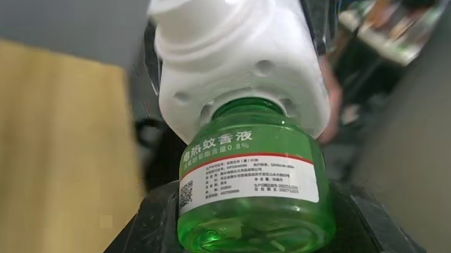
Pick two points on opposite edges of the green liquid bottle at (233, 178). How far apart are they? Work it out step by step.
True size: about 3.8 cm
Opposite edges: (180, 178), (326, 178)
Apparent size = 326 - 180 = 146 px
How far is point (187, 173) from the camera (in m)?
0.08
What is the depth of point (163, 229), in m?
0.07
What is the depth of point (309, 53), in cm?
8.8
